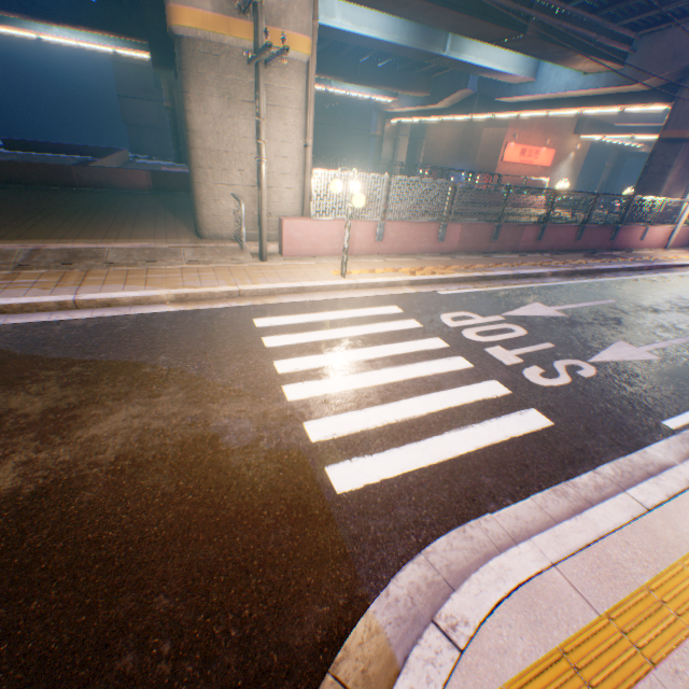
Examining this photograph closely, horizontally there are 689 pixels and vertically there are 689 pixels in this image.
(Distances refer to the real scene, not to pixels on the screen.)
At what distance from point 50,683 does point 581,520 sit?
407cm

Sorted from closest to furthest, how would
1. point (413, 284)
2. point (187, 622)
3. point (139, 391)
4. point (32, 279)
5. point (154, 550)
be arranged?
point (187, 622), point (154, 550), point (139, 391), point (32, 279), point (413, 284)

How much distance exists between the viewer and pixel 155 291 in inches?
265

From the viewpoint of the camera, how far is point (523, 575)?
104 inches

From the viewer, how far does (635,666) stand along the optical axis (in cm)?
221

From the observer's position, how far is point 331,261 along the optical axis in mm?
9695

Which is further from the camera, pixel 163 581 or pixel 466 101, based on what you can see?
pixel 466 101

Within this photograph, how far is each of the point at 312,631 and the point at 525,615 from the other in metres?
1.49

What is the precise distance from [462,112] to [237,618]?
119 feet

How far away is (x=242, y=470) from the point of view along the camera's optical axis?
3.50 meters

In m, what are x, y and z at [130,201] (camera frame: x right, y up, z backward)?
(-8.60, 5.74, -13.86)

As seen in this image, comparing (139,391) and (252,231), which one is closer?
(139,391)

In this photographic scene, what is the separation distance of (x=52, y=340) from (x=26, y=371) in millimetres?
858

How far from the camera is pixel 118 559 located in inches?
105

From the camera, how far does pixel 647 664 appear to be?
87.4 inches

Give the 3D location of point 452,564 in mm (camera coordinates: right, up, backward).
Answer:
(899, -1830, -2863)

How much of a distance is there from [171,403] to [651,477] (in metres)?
5.50

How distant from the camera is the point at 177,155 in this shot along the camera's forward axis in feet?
110

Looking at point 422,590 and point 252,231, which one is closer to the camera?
point 422,590

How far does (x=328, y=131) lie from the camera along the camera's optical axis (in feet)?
159

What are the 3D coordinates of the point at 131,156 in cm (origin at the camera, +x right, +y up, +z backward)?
(-2503, 2212, -4056)

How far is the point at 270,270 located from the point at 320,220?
2248 mm

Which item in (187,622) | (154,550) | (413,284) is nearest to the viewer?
(187,622)
